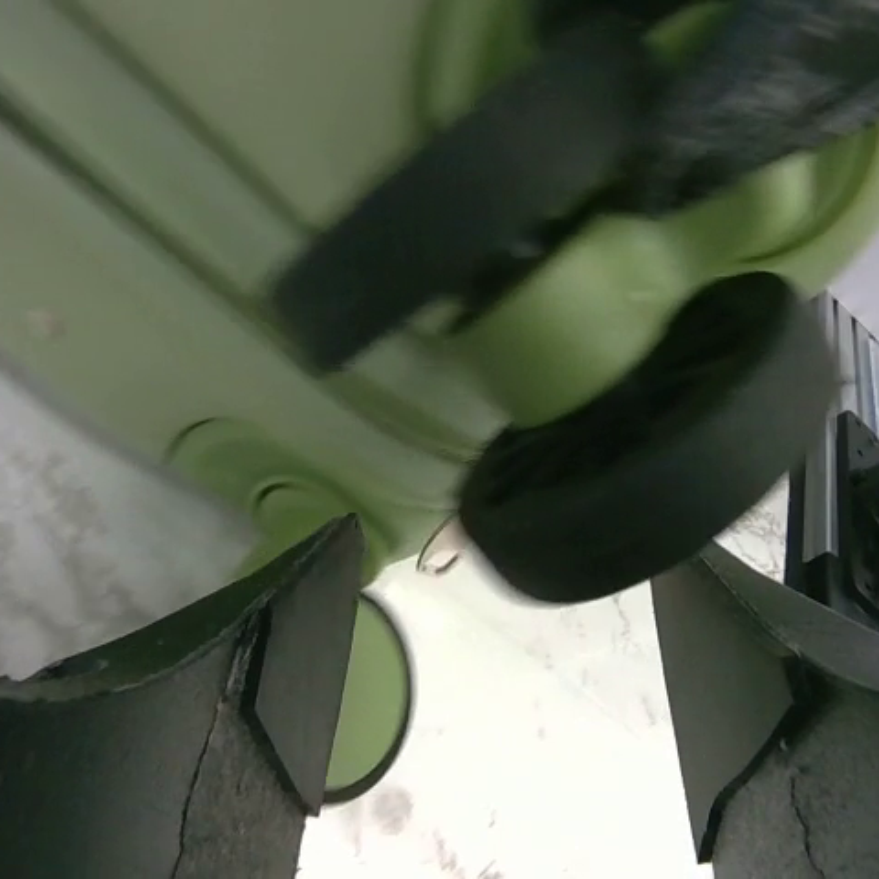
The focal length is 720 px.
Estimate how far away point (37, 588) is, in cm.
19.7
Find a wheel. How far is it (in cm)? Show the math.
Location: (588, 502)
Endpoints: (494, 567), (821, 334)
Size in the image = sqrt((821 - 494)**2 + (567 - 334)**2) = 402 px
True size ~ 4.6 cm
Depth = focal length * true size / size in the image = 720 * 4.6 / 402 = 8.2 cm
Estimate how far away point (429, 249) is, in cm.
6.6
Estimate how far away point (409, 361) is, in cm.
14.8
